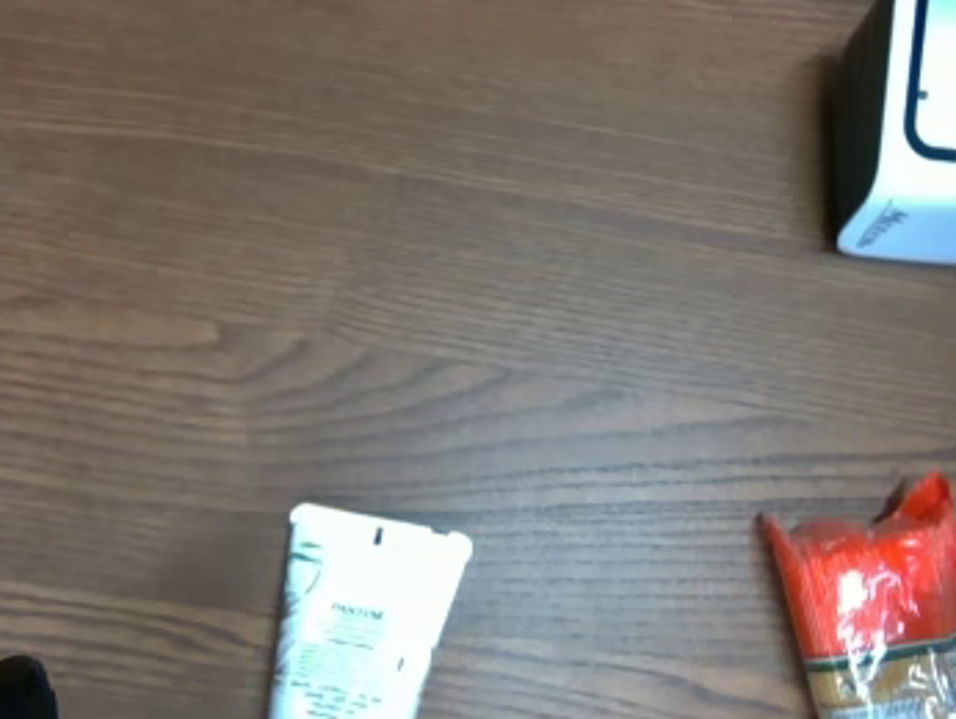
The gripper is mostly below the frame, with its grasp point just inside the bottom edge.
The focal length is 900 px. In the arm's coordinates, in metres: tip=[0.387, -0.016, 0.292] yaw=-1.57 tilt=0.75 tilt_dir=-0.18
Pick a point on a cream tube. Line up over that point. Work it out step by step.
Cream tube: at (374, 573)
Where the gripper would land: (400, 663)
Gap right in the image ~ -0.012 m
Gap up in the image ~ 0.035 m
Image right, in the arm's axes = (cos(yaw), sin(yaw)) = (cos(-1.57), sin(-1.57)) = (0.001, -1.000)
Image up, in the arm's axes = (-sin(yaw), cos(yaw)) = (1.000, 0.001)
Move = gap right * image right + gap up * image up = -0.012 * (0.001, -1.000) + 0.035 * (1.000, 0.001) = (0.035, 0.012) m
Goal = tip + move = (0.387, -0.016) + (0.035, 0.012) = (0.422, -0.004) m
Length of the move = sqrt(0.035**2 + 0.012**2) = 0.037 m
Lined up before the move (within 0.02 m)? 0.037 >= 0.02, so no
